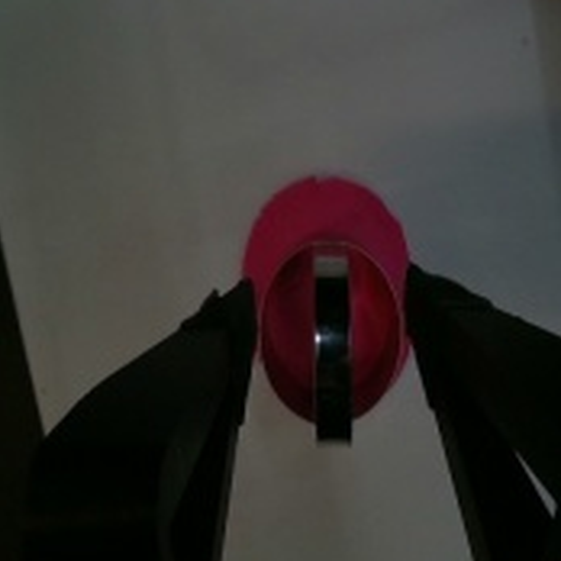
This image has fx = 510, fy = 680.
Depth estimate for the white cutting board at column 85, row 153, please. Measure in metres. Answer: 0.234 m
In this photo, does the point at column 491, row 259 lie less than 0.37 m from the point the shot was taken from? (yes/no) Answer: Yes
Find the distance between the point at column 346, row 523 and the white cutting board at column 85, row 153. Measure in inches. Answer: 7.2 in
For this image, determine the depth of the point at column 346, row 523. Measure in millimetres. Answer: 255 mm
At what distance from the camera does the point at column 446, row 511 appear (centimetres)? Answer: 25.3 cm
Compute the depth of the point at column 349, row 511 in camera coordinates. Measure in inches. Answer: 10.0 in
